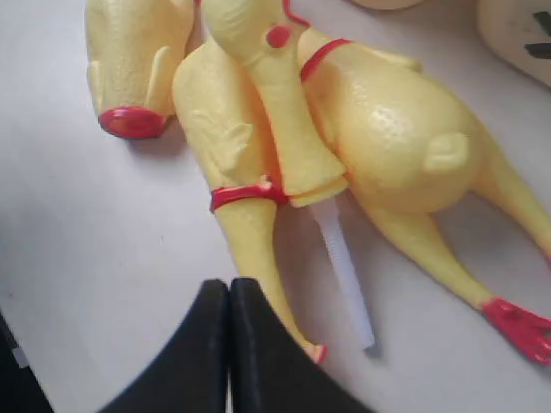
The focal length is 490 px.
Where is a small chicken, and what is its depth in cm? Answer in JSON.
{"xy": [138, 23], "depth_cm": 37.3}
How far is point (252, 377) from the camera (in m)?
0.076
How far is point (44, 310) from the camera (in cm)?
39.1
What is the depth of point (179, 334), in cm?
9.0
